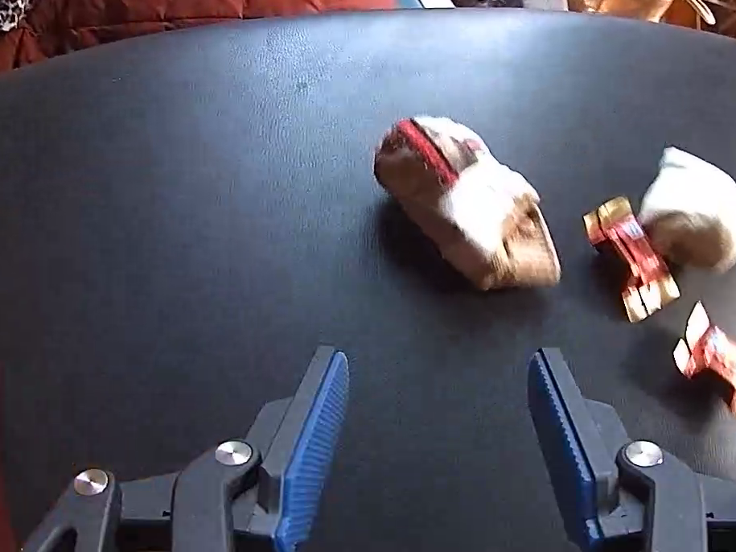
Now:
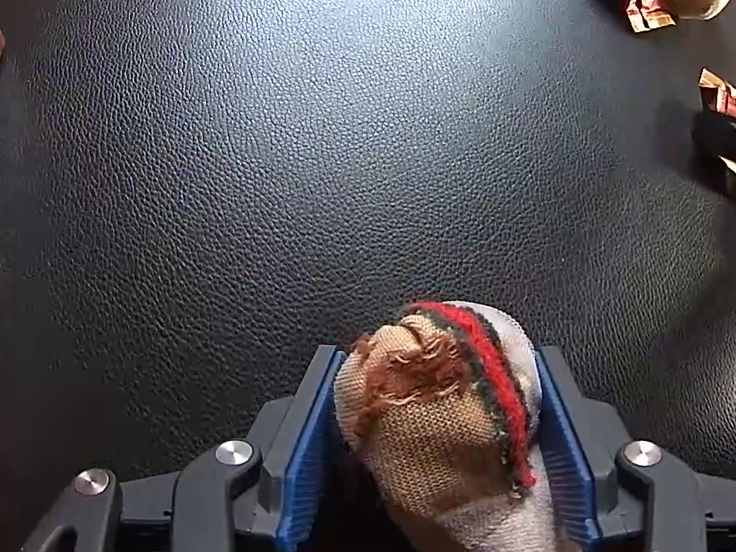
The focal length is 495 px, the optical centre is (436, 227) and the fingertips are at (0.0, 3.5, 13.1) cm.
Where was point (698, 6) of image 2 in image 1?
[707, 260]
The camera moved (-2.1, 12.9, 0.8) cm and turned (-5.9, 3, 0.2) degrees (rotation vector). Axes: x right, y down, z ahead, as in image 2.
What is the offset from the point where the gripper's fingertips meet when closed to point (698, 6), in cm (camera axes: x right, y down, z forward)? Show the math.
In image 1: (707, 260)
Lens distortion: too large to triangulate
Estimated depth: about 25.0 cm
Right of the camera: about 16.0 cm
Down from the camera: about -13.6 cm
Offset = (right, down, depth) - fingertips = (16.0, -13.6, 25.0) - (0.0, 3.5, 13.1) = (16.0, -17.1, 11.9) cm
Would the fingertips close on that exact spot? no
